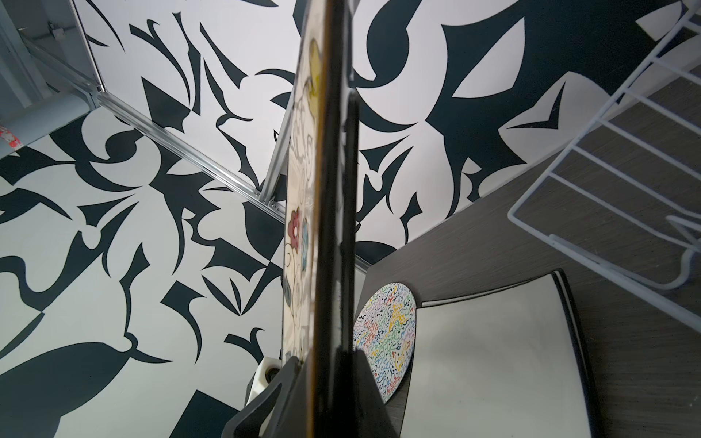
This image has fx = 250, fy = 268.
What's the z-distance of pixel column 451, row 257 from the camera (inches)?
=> Its depth is about 18.3 inches.
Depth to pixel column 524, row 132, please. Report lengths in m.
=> Pixel column 524, row 132 sits about 0.407 metres away.
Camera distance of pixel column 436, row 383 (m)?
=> Close to 0.310 metres.
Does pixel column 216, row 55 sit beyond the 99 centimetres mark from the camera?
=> No
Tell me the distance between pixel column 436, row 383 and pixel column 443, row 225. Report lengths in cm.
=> About 32.1 centimetres.
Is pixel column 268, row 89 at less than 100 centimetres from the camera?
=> Yes
